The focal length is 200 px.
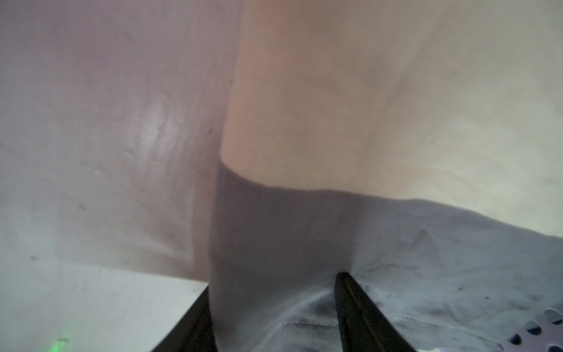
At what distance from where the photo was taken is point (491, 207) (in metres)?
0.078

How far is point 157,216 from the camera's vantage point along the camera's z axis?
0.070m

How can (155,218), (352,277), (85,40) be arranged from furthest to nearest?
(352,277)
(155,218)
(85,40)

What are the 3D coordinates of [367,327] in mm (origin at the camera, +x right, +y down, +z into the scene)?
(28, 47, 64)

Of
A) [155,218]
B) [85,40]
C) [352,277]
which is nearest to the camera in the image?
[85,40]

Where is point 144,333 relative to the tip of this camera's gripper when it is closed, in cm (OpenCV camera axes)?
(-7.5, 3.1, 1.2)

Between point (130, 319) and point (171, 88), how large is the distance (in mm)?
113

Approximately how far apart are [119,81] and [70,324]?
0.117 metres

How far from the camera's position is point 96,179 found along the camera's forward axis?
0.060m

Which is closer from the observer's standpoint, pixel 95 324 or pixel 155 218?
pixel 155 218

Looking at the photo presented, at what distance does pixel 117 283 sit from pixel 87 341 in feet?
0.173

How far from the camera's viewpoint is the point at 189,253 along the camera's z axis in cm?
8.2

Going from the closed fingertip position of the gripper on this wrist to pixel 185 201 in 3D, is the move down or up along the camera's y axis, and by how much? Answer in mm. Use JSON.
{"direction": "up", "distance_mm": 41}

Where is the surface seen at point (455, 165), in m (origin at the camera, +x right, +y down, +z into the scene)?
(0.061, -0.003, 0.069)

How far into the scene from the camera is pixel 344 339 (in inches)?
3.30

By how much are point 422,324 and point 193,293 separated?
0.132 meters

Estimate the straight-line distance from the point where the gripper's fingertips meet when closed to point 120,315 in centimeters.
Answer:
8.0

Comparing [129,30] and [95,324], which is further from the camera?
[95,324]

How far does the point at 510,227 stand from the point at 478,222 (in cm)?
1.8

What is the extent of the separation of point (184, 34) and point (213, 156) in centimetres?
3.0

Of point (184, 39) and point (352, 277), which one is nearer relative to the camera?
point (184, 39)

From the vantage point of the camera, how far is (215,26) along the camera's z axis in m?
0.045

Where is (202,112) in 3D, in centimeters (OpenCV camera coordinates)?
(-2.2, -1.6, 5.4)

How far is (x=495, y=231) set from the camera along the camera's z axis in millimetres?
83

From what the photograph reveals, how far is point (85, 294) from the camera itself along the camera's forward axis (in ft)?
0.279

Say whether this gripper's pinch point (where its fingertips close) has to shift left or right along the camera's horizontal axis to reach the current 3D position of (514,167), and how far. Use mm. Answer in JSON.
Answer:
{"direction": "right", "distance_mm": 85}

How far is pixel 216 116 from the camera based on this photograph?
5.5cm
